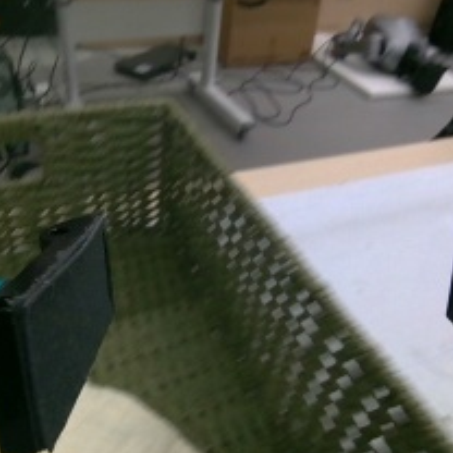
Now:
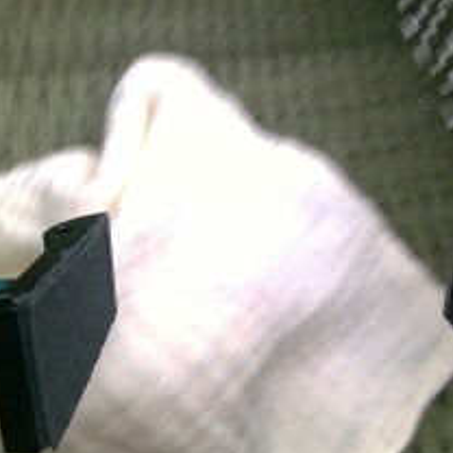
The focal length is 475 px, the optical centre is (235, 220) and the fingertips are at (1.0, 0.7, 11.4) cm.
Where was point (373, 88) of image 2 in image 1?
[176, 333]
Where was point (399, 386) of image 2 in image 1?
out of view
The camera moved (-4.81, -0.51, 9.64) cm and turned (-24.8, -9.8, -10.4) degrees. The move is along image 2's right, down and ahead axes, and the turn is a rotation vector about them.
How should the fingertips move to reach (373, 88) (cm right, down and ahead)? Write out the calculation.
In image 1: (176, 333)
Lens distortion: small
With the camera's turn undone = (176, 333) rotated by (24.8, 9.8, 10.4) degrees = (258, 120)
Disparity in x = 258 - 373 = -115 px
Pixels from centre = 258 - 235 = 23 px
Depth = (focal length × move right - pixels from centre × move ahead) / disparity = (475 × (-4.81) - 23 × 9.64) / (-115) = (-2284.75 - 221.72) / (-115) = -2506.47 / (-115) = 21.8 cm
Right of the camera = (x - centre x) × depth / focal length = (373 - 235) × 21.8 / 475 = 6.3 cm
Down from the camera = (y - centre y) × depth / focal length = (88 - 220) × 21.8 / 475 = -6.1 cm
From the fingertips = (right, down, depth) - fingertips = (6.3, -6.1, 21.8) - (1.0, 0.7, 11.4) = (5.3, -6.8, 10.4) cm
Is that point where the fingertips would close? no
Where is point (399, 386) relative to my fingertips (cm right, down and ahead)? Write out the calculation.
In image 1: out of view, so can't triangulate
Depth ≈ 16.2 cm
Right of the camera = (x - centre x) × depth / focal length = (399 - 235) × 16.2 / 475 = 5.6 cm
Down from the camera = (y - centre y) × depth / focal length = (386 - 220) × 16.2 / 475 = 5.7 cm
From the fingertips = (right, down, depth) - fingertips = (5.6, 5.7, 16.2) - (1.0, 0.7, 11.4) = (4.6, 5.0, 4.8) cm
Is that point where the fingertips would close? no
